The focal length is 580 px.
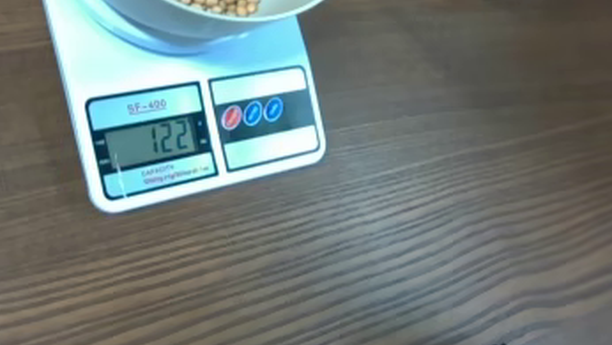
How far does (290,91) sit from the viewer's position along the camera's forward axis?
0.357m

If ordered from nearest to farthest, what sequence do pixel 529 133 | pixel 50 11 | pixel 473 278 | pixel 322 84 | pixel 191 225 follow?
pixel 50 11 < pixel 191 225 < pixel 322 84 < pixel 473 278 < pixel 529 133

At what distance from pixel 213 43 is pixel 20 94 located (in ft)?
0.357

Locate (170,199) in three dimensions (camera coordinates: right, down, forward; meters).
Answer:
(-0.075, 0.015, 0.312)

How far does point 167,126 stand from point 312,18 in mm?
144

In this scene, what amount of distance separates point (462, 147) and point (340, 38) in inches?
4.98

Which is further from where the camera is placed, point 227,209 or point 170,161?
point 227,209

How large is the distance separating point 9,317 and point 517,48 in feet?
1.424

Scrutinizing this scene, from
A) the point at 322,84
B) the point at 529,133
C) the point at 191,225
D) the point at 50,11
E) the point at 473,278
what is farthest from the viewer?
the point at 529,133

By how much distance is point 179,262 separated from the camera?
12.69 inches

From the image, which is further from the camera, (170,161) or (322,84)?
(322,84)

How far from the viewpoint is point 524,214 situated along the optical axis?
1.546 feet

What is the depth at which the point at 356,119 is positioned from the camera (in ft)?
1.327

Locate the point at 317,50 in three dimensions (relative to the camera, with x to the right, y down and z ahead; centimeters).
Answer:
(0.7, -8.4, 39.8)

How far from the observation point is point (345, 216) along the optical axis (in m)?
0.386

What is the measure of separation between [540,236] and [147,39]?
0.342 meters

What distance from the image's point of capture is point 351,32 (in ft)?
1.363

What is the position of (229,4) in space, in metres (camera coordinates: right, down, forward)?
(-0.042, -0.091, 0.309)

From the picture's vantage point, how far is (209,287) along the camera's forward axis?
329 mm

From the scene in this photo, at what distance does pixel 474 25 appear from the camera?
482 millimetres

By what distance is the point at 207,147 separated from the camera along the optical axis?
1.068 ft

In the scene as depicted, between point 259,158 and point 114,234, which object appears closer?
point 114,234

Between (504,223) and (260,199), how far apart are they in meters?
0.207
